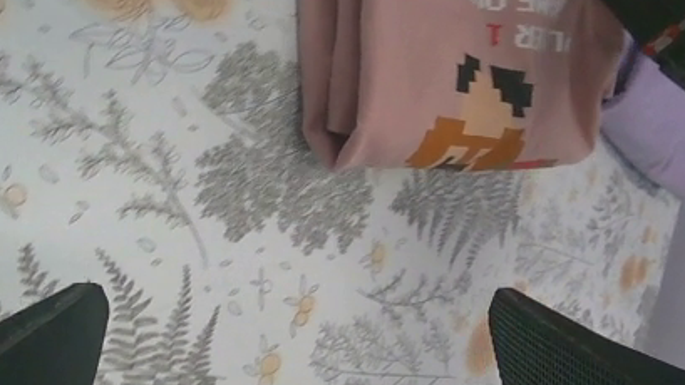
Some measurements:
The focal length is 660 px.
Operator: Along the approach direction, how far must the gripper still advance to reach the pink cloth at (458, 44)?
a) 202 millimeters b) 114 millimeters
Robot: a) 202 millimeters
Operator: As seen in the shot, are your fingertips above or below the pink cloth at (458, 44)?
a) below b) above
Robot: a) below
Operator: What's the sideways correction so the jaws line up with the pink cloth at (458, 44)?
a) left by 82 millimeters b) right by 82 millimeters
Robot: b) right by 82 millimeters
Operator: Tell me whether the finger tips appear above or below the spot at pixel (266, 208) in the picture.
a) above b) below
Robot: b) below
